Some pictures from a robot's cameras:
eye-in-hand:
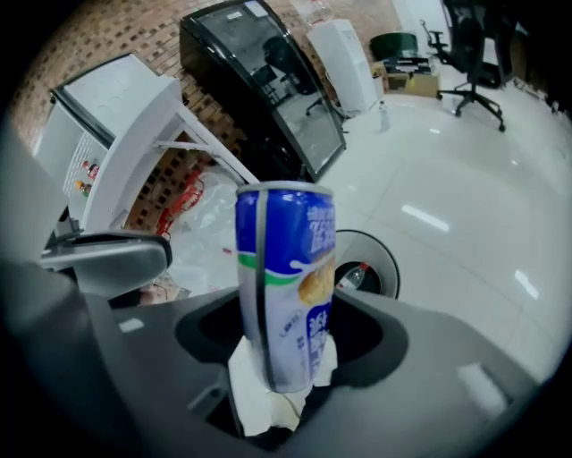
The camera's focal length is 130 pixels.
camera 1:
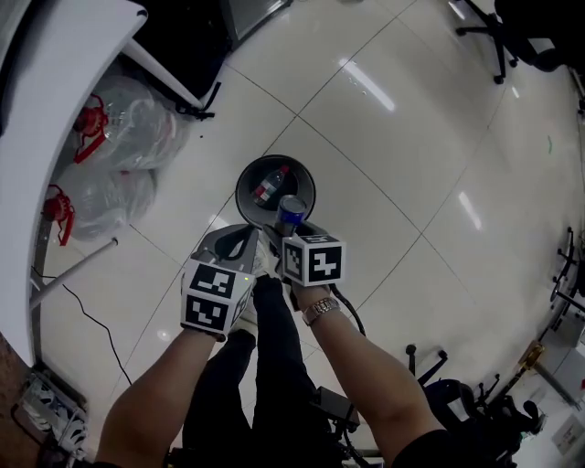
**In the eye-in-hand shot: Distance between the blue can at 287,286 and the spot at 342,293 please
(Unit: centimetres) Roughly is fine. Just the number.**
4

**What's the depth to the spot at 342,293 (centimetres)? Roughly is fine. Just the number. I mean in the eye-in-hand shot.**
7

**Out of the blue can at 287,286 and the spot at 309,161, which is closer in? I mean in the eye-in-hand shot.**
blue can at 287,286

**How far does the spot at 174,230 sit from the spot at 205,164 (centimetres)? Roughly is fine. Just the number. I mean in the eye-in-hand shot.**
46

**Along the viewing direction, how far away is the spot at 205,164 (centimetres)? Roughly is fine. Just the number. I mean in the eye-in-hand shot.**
74

